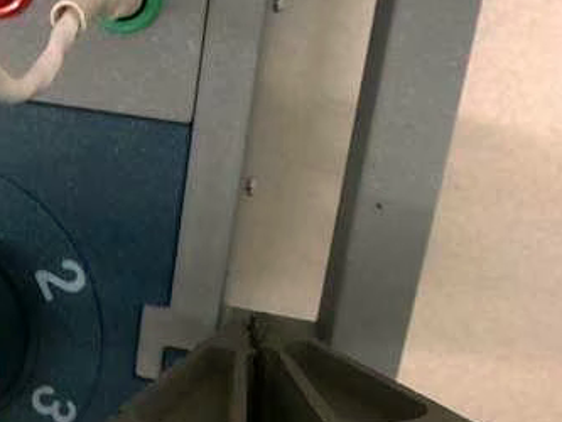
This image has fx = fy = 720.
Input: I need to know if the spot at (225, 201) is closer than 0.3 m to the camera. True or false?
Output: true
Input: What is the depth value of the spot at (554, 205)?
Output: About 0.222 m from the camera.
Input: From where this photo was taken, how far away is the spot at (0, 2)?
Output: It's roughly 0.125 m from the lens.
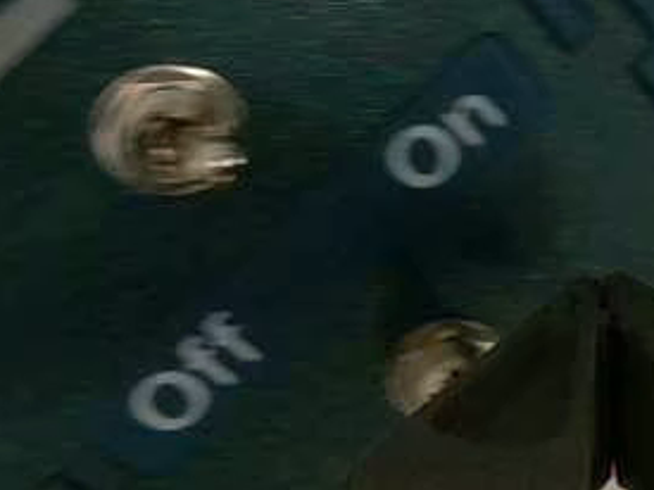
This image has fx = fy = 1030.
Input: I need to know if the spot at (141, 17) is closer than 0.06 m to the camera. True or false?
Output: false
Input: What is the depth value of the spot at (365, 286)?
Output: About 0.150 m from the camera.
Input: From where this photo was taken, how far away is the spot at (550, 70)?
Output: It's roughly 0.143 m from the lens.
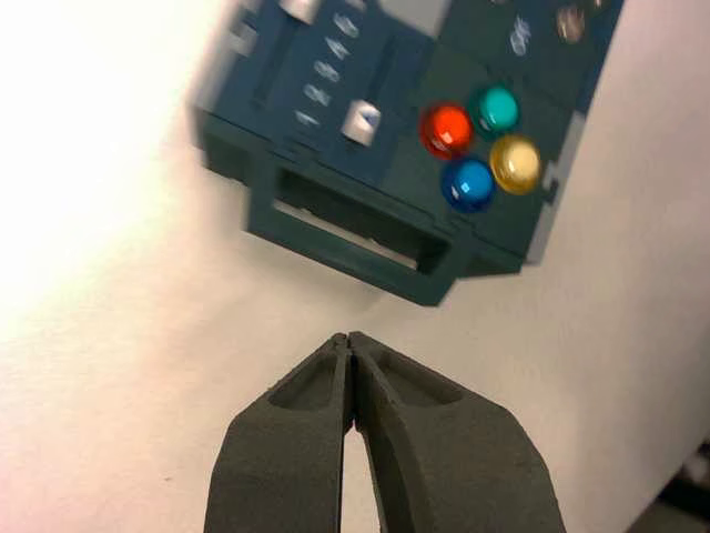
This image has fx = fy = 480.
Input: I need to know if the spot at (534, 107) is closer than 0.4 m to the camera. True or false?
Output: true
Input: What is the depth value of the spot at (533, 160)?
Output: About 0.288 m from the camera.
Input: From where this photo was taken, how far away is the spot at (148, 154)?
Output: It's roughly 0.317 m from the lens.
